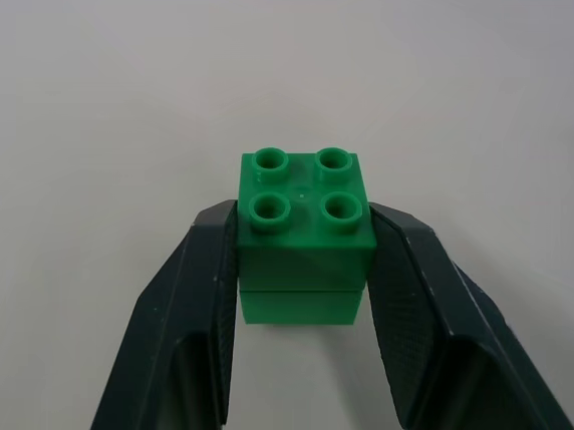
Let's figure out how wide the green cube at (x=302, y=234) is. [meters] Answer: I'd estimate 0.030 m.
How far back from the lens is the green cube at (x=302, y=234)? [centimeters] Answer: Approximately 8.7 cm.
